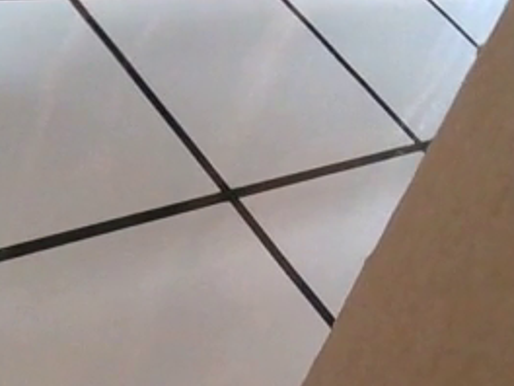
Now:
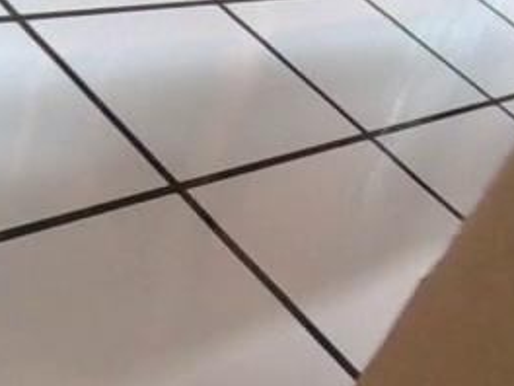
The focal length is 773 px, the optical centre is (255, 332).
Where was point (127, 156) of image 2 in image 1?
[178, 155]
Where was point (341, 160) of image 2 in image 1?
[394, 170]
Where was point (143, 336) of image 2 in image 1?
[191, 357]
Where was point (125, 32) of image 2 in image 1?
[178, 15]
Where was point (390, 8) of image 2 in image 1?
[443, 3]
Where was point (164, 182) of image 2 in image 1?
[215, 186]
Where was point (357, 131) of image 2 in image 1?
[410, 139]
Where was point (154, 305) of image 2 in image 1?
[203, 323]
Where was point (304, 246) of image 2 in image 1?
[355, 264]
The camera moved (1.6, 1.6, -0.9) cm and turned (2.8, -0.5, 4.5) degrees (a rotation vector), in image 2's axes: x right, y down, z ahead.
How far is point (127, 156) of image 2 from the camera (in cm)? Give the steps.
Same point in image 1: (178, 155)
Lens distortion: small
With the camera's turn undone = (178, 155) rotated by (-2.8, 0.5, -4.5) degrees = (173, 201)
Disparity in x = 173 - 127 = 46 px
Pixels from centre = 173 - 255 = -82 px
Depth = (focal length · move right - pixels from centre · move ahead) / disparity = (773 · 1.6 - (-82) · (-0.9)) / 46 = (1236.8 - 73.8) / 46 = 1163 / 46 = 25.3 cm
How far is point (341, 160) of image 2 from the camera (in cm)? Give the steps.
Same point in image 1: (394, 170)
Lens distortion: small
With the camera's turn undone = (394, 170) rotated by (-2.8, 0.5, -4.5) degrees = (388, 198)
Disparity in x = 388 - 341 = 47 px
Pixels from centre = 388 - 255 = 133 px
Depth = (focal length · move right - pixels from centre · move ahead) / disparity = (773 · 1.6 - 133 · (-0.9)) / 47 = (1236.8 - (-119.7)) / 47 = 1356.5 / 47 = 28.9 cm
